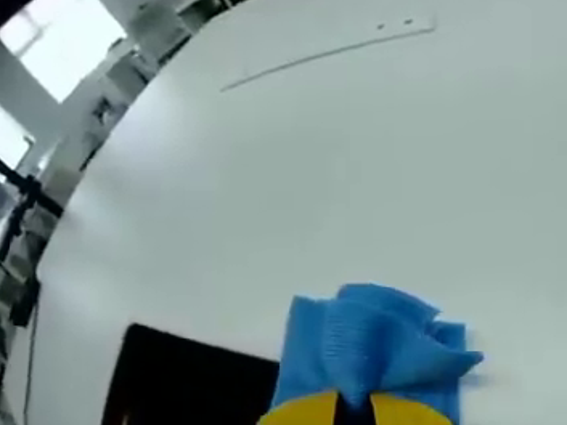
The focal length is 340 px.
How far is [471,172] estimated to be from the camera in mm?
174

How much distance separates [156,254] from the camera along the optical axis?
12.00 inches

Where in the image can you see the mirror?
[177, 412]

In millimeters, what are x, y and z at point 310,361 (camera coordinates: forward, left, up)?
(121, -9, -57)

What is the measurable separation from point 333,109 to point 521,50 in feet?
0.574

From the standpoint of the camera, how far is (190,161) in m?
0.376

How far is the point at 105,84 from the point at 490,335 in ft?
16.792

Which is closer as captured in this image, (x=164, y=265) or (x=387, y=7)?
(x=164, y=265)

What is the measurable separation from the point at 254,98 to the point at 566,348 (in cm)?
37.5

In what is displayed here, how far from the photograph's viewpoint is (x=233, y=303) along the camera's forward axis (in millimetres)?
216

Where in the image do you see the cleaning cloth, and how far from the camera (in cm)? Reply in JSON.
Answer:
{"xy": [375, 352], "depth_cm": 10.4}

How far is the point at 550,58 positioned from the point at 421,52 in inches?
4.71

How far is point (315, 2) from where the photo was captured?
533 mm

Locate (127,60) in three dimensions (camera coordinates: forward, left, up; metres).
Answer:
(3.920, 2.174, 2.073)

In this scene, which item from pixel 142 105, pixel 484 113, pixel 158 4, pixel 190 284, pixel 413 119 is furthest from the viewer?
pixel 158 4

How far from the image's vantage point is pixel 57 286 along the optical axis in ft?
1.469

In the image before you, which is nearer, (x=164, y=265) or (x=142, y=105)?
(x=164, y=265)

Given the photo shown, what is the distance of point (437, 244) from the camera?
6.36 inches

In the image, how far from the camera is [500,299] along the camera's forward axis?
12.7 cm
